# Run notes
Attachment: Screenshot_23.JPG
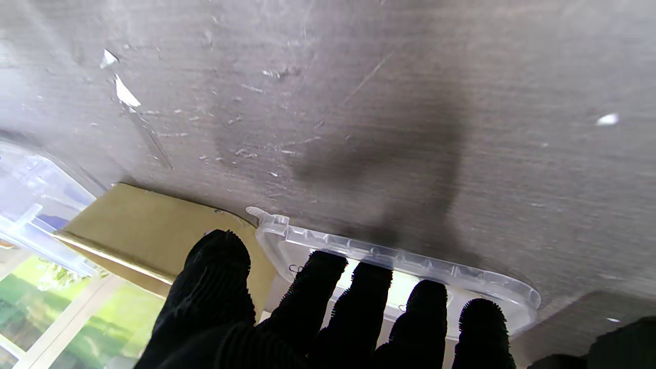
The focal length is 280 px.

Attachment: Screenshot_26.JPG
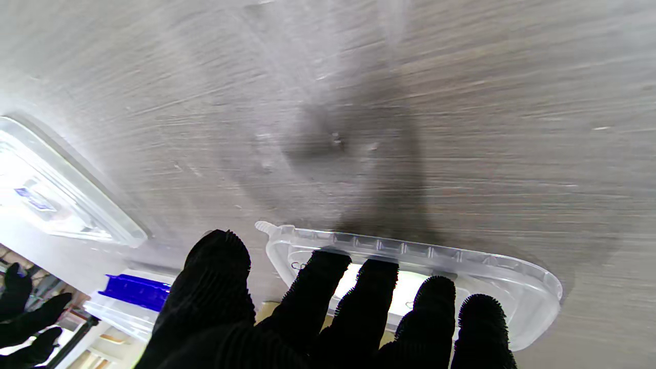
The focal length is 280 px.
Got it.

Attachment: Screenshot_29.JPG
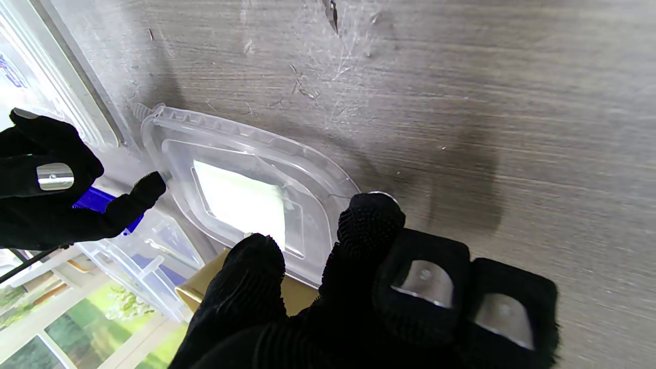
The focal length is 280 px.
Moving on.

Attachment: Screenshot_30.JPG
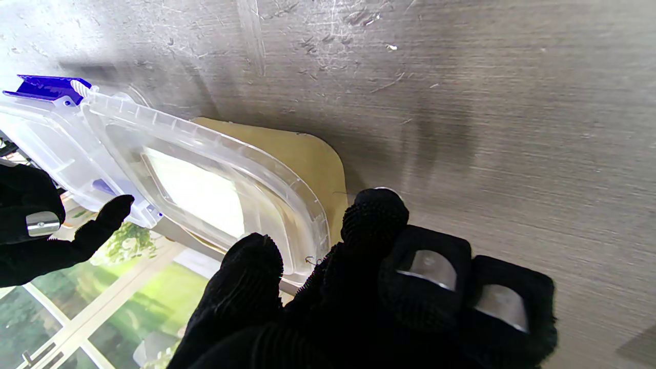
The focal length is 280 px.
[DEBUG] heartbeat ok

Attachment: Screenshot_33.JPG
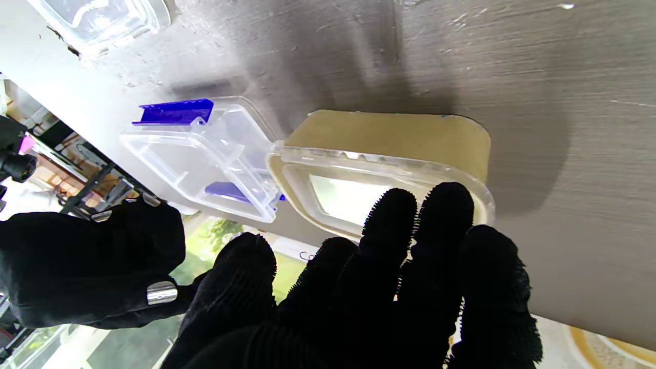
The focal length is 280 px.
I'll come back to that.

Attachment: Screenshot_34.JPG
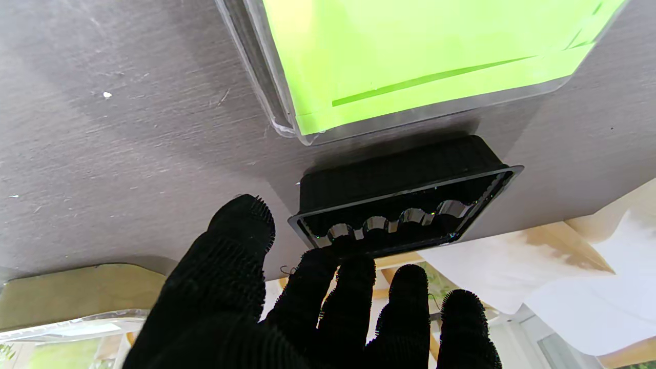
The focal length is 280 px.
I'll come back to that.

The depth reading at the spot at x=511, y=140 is 21 centimeters.
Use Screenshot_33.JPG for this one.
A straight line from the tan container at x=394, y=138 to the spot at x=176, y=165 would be 35 centimeters long.
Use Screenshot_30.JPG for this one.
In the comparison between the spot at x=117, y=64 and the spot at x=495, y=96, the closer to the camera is the spot at x=495, y=96.
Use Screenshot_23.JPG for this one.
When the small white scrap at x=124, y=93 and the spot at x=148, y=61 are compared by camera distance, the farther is the small white scrap at x=124, y=93.
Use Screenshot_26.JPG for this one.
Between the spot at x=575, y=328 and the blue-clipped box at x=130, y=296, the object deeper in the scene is the blue-clipped box at x=130, y=296.
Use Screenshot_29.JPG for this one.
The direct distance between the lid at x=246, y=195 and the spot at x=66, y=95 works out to 17 centimeters.
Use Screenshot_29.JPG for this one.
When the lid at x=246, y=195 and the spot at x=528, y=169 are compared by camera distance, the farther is the lid at x=246, y=195.
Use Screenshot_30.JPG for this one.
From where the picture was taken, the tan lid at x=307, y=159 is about 16 centimeters away.
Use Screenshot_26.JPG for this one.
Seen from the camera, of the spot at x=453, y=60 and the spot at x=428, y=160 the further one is the spot at x=428, y=160.
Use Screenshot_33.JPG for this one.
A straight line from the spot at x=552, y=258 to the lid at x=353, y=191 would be 19 centimeters long.
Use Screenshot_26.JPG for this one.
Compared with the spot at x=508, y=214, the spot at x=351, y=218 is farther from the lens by 4 centimeters.
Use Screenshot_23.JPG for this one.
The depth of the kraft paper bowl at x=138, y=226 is 19 centimeters.
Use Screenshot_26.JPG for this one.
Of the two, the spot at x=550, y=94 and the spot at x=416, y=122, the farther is the spot at x=416, y=122.
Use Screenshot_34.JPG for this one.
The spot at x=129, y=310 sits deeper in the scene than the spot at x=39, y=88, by 17 centimeters.
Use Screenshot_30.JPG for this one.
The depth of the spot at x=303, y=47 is 14 centimeters.
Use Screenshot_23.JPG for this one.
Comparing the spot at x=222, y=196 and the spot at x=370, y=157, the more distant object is the spot at x=222, y=196.
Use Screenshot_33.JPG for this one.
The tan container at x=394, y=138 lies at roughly 18 centimeters from the camera.
